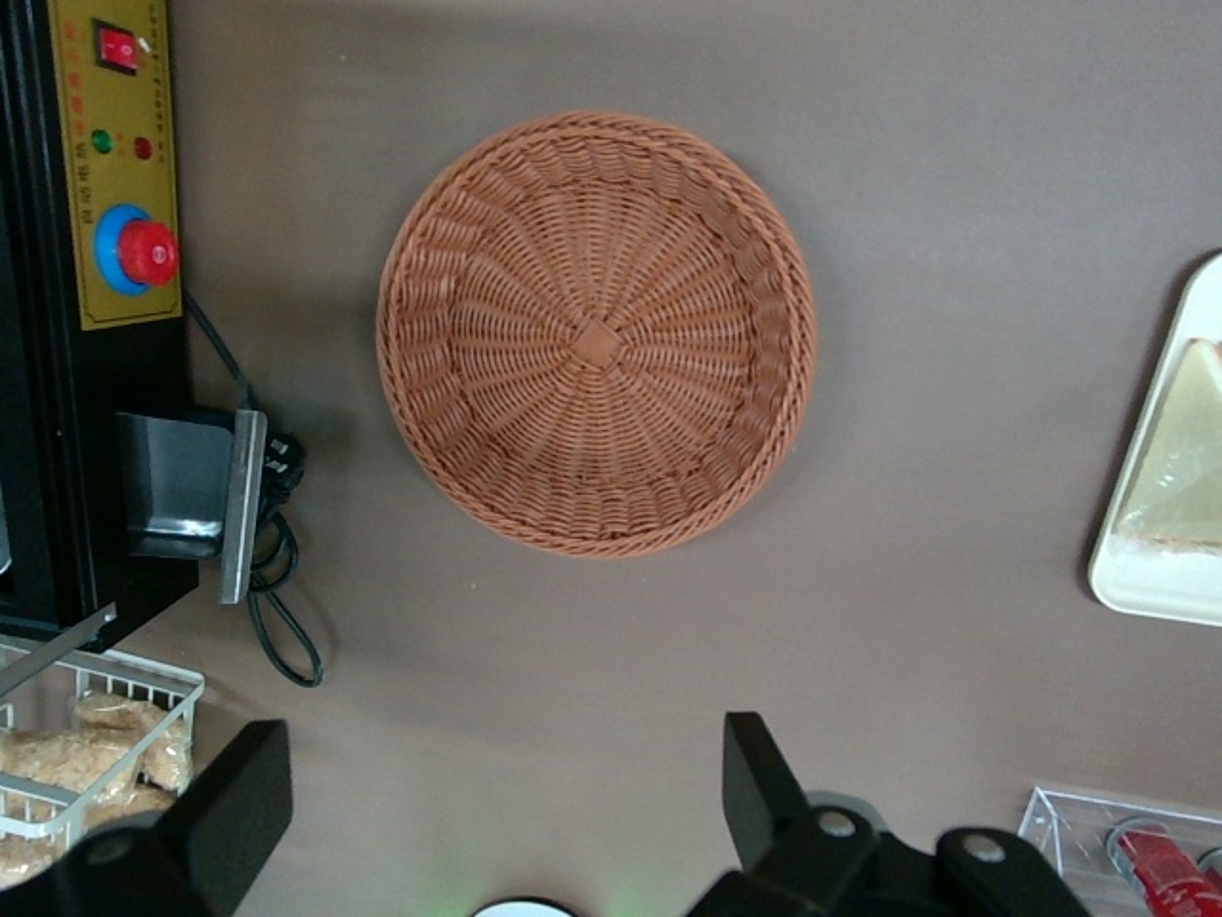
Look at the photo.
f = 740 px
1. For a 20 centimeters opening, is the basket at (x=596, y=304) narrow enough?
No
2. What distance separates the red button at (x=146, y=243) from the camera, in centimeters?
48.5 centimeters from the camera.
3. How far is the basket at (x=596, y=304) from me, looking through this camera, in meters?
0.528 meters from the camera.
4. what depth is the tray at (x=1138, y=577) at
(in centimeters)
It's 55.3 centimeters away.
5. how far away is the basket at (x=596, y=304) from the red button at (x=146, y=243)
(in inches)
~11.8 inches
